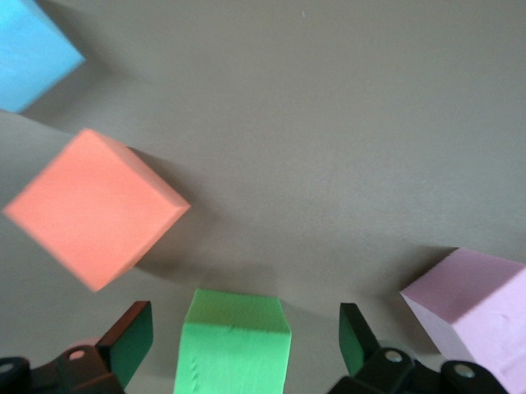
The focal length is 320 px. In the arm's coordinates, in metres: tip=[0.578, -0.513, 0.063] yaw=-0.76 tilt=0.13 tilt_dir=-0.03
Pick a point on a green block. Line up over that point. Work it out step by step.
Green block: at (234, 345)
Spot straight below the gripper: (242, 286)
Offset right in the picture ≈ -0.005 m
Offset up in the picture ≈ -0.016 m
Picture right, in the arm's axes = (cos(yaw), sin(yaw)) = (cos(-0.76), sin(-0.76)) = (0.725, -0.689)
Picture up, in the arm's axes = (-sin(yaw), cos(yaw)) = (0.689, 0.725)
Move = offset right × picture right + offset up × picture up = -0.005 × (0.725, -0.689) + (-0.016) × (0.689, 0.725) = (-0.015, -0.008) m
Target = tip + move = (0.578, -0.513) + (-0.015, -0.008) = (0.563, -0.521) m
Distance to move = √((-0.015)² + (-0.008)²) = 0.017 m
Lined up before moving (within 0.02 m)? 0.017 < 0.02, so yes
